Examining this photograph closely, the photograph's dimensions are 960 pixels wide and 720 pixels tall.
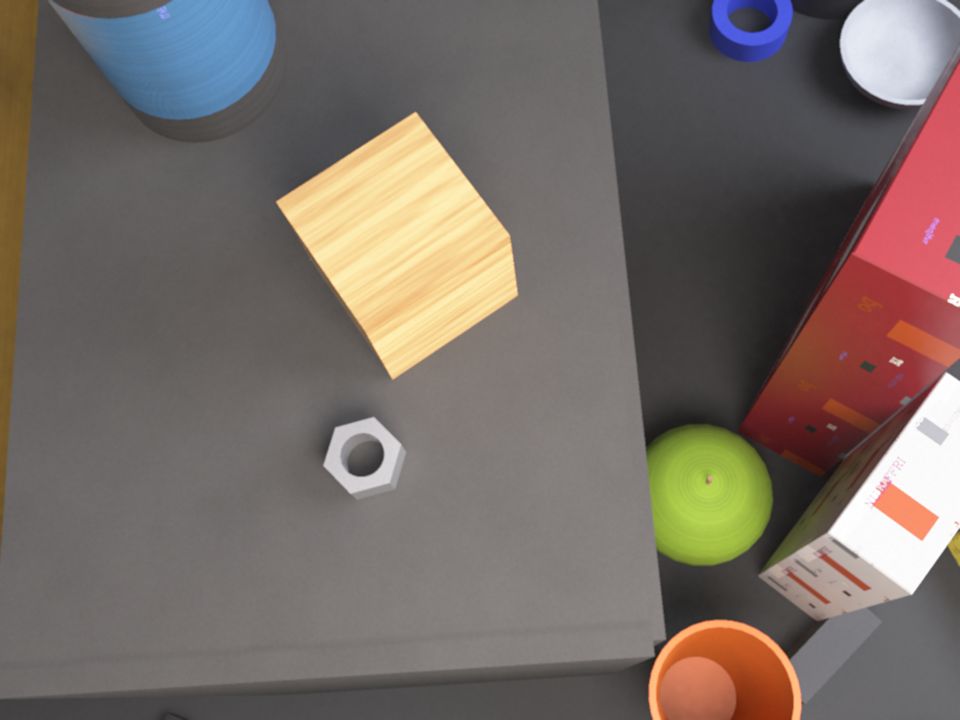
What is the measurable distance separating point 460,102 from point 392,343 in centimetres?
9.2

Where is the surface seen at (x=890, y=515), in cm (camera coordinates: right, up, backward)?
(16.6, -6.3, -44.3)

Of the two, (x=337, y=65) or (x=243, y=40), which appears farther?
(x=337, y=65)

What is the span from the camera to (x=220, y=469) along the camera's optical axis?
1.032ft

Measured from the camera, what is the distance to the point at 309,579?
30.3cm

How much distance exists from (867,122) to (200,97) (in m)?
0.49

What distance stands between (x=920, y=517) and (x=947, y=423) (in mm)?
42

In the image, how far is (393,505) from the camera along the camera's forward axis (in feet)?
1.01

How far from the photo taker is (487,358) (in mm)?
318

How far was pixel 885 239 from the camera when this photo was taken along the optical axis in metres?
0.38

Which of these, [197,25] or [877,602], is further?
[877,602]

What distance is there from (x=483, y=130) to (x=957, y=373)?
413 mm

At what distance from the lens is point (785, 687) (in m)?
0.50

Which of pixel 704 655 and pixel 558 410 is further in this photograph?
pixel 704 655

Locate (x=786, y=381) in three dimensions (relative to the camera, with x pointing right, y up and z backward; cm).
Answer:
(14.6, -1.0, -51.9)

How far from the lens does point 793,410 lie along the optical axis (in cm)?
54.9

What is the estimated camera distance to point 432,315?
0.29 m

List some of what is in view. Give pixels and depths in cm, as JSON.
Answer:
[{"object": "bowl", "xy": [899, 48], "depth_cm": 69.4}, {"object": "block", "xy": [829, 648], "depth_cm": 56.9}]
